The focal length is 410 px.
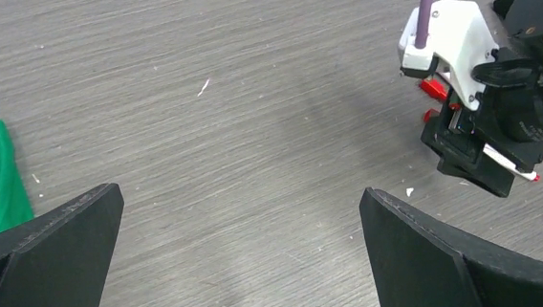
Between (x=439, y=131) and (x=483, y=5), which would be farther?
(x=483, y=5)

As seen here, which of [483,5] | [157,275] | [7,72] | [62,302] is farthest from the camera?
[483,5]

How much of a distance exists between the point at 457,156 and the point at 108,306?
1.029 ft

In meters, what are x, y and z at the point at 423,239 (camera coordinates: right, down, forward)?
(0.036, 0.020, 0.101)

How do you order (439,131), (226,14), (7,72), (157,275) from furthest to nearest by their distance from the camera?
(226,14)
(7,72)
(157,275)
(439,131)

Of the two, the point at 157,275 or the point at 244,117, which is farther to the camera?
the point at 244,117

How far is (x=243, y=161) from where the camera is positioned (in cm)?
41.5

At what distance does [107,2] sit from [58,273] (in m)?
0.424

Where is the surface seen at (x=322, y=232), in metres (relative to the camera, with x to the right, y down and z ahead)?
(0.049, 0.077, 0.405)

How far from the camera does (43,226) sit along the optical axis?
98 mm

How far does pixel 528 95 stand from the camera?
29.3cm

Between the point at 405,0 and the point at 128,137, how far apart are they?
1.243ft

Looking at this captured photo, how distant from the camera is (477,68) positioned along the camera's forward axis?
1.019 ft

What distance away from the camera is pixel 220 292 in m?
0.369

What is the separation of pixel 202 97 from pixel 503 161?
282mm

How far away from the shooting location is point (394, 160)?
0.446 m

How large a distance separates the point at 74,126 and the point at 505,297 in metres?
0.402

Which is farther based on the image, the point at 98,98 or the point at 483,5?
the point at 483,5

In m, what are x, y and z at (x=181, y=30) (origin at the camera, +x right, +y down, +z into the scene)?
(-0.101, -0.138, 0.453)

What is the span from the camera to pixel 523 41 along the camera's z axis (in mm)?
238

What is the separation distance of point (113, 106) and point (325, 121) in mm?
221

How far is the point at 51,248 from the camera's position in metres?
0.093

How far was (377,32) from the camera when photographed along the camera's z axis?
501 mm
